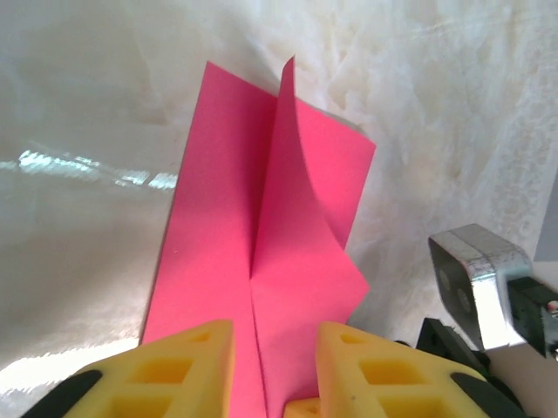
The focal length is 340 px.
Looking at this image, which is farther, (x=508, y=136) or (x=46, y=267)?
(x=508, y=136)

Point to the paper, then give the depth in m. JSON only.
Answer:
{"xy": [219, 226], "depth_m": 0.124}

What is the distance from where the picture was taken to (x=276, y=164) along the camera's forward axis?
0.13m

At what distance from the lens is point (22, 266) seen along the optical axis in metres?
0.09

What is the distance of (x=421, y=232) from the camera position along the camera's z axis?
0.778 ft

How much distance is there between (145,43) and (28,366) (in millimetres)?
94

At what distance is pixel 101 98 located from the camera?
3.56 inches

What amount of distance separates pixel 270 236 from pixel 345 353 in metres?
0.07

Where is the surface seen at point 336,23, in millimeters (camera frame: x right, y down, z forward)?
(26, -79, 142)

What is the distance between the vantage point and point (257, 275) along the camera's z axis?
0.459ft

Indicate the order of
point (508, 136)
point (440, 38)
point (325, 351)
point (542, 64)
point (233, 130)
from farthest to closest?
1. point (542, 64)
2. point (508, 136)
3. point (440, 38)
4. point (233, 130)
5. point (325, 351)

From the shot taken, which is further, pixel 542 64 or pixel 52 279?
pixel 542 64

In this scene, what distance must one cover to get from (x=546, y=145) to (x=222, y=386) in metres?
0.52

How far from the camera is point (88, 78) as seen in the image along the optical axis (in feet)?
0.29

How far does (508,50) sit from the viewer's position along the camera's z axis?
0.912 ft

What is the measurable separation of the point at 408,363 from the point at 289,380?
0.11 meters

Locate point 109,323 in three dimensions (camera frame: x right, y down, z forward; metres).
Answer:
(-0.050, 0.034, 0.104)

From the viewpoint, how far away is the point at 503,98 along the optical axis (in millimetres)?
293
